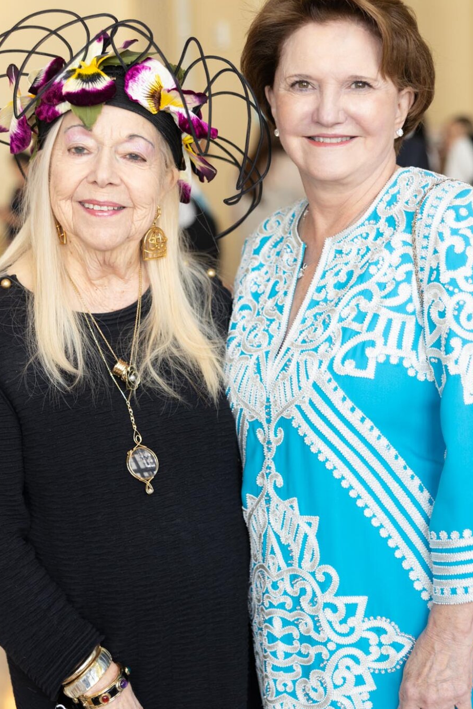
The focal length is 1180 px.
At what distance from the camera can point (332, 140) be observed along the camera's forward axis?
1.58 meters

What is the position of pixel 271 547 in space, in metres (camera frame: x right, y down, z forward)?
(0.05, 0.26, 1.57)

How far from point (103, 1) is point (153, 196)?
7952 mm

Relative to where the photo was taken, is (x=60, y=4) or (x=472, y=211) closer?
(x=472, y=211)

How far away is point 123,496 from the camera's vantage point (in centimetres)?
155

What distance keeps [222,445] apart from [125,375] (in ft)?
0.57

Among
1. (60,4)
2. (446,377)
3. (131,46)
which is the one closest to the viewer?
(446,377)

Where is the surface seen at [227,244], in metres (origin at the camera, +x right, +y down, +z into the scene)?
(-0.06, -0.76, 8.23)

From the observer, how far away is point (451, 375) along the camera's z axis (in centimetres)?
141

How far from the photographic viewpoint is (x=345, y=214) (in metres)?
1.64

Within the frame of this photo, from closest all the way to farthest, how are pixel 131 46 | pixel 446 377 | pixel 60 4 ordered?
1. pixel 446 377
2. pixel 131 46
3. pixel 60 4

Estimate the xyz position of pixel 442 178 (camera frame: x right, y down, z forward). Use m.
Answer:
(0.27, -0.23, 1.54)

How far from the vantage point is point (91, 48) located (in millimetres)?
1600

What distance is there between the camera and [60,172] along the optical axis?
1607 mm

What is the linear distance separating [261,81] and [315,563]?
28.1 inches

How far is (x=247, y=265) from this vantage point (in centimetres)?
180

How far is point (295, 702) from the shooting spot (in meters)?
1.58

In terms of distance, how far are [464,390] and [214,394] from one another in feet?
1.28

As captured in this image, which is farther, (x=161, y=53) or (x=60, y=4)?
(x=60, y=4)

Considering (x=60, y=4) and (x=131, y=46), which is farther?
(x=60, y=4)

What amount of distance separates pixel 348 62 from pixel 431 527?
2.03 ft

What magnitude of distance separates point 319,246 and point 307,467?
335 millimetres

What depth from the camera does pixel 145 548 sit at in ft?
5.11
